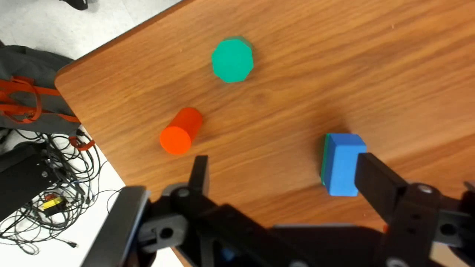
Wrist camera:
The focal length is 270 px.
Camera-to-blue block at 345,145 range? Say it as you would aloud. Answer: twenty-seven centimetres
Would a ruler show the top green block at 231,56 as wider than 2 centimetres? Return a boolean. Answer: true
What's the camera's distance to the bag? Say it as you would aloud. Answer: ninety-one centimetres
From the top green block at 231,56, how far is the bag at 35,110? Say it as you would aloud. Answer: ninety-four centimetres
